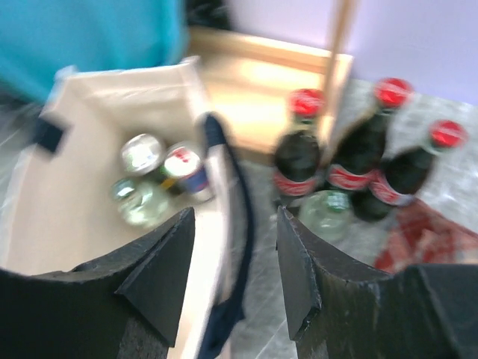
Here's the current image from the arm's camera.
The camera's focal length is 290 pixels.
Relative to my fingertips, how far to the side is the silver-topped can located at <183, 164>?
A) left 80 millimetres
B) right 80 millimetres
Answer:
A
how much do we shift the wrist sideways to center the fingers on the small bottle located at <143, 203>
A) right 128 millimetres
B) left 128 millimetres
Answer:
B
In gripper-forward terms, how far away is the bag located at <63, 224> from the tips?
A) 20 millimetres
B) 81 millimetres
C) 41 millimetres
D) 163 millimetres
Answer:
B
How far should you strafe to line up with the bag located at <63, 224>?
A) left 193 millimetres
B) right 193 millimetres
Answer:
A
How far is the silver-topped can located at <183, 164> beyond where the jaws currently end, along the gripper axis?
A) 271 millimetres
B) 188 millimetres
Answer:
B
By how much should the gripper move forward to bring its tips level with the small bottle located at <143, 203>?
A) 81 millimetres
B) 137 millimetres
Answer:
B
